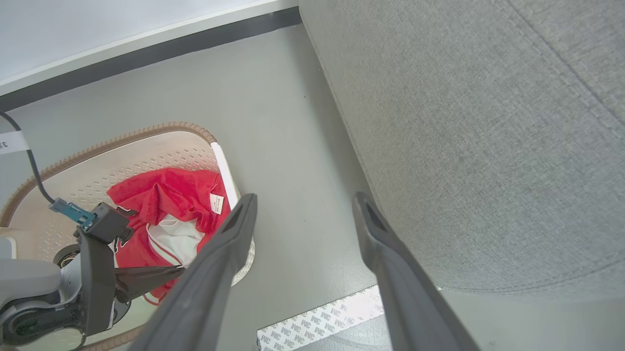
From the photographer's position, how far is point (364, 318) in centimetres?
36.8

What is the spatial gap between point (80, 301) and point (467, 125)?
1.193ft

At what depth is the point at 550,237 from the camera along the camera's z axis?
12.9 cm

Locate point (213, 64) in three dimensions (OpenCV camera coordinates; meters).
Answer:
(-0.229, -0.301, 0.544)

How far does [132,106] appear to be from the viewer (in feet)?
1.720

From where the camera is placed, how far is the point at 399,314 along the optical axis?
67 mm

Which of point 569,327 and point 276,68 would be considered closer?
point 569,327

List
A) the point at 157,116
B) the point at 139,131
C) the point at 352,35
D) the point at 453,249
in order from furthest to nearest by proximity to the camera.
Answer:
the point at 157,116, the point at 139,131, the point at 352,35, the point at 453,249

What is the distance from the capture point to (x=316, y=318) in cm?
37.5

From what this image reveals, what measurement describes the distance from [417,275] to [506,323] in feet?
1.311

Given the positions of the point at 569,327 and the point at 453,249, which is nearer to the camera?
the point at 453,249

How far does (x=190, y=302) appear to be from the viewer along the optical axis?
2.61 inches

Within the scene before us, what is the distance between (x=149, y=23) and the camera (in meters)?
0.486

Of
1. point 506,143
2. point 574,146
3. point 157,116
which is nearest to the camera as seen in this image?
point 574,146

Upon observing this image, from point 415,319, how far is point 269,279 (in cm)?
36.2

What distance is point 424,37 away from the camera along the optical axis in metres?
0.163

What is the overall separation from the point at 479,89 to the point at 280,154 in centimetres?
36.1

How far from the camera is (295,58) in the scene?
0.532 metres

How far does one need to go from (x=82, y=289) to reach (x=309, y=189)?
32.3 centimetres

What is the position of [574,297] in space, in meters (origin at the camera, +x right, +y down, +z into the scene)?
(0.172, 0.067, 0.146)

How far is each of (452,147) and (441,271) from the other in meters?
0.136

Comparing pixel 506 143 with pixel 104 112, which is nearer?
pixel 506 143

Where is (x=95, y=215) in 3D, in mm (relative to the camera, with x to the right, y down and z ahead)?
(-227, 22, 242)
